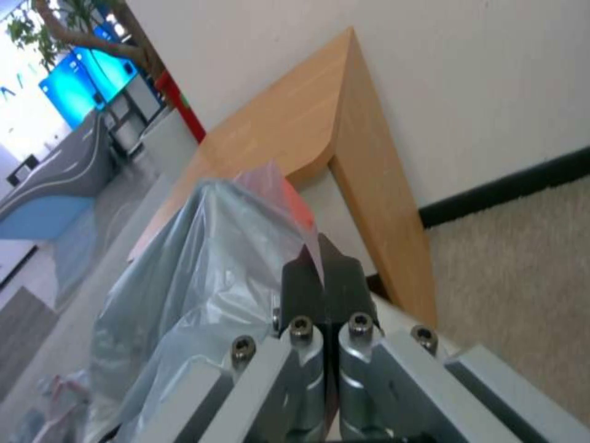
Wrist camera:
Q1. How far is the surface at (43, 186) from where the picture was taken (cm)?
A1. Close to 392.9 centimetres.

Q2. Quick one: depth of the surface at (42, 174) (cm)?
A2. Depth: 391.1 centimetres.

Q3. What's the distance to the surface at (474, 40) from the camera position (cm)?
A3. Close to 57.7 centimetres.

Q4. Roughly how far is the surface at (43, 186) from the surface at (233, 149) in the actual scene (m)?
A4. Around 4.701 metres, point to point.

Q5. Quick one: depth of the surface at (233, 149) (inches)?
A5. Its depth is about 21.0 inches.

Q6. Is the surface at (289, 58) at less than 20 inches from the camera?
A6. no

